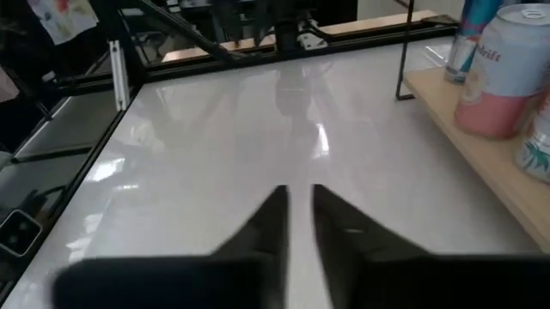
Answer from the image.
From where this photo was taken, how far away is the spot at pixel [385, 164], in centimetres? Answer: ~36.1 cm
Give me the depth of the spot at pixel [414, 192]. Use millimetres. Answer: ~322 mm
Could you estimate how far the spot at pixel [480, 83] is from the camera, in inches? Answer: ~11.1 in
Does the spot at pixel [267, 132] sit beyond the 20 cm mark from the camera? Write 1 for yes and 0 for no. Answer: 1
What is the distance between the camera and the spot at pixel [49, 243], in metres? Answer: ~0.341 m
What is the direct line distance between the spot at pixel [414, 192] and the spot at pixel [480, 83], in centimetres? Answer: ~13.2 cm
